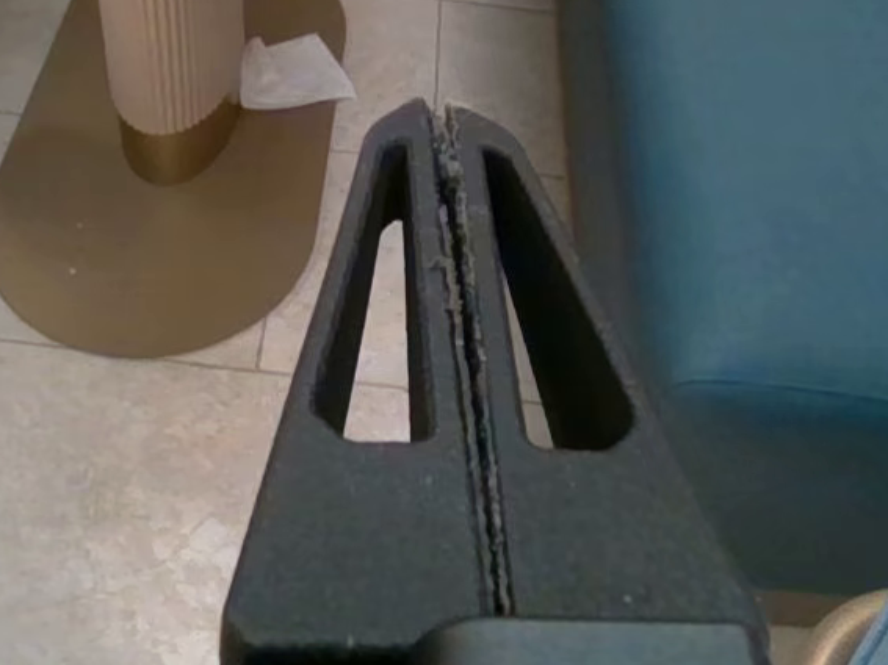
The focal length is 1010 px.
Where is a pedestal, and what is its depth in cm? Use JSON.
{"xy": [168, 57], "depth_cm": 104.5}
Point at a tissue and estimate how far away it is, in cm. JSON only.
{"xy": [290, 75], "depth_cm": 129.5}
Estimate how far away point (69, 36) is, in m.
1.340
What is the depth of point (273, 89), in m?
1.275
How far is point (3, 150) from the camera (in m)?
1.201
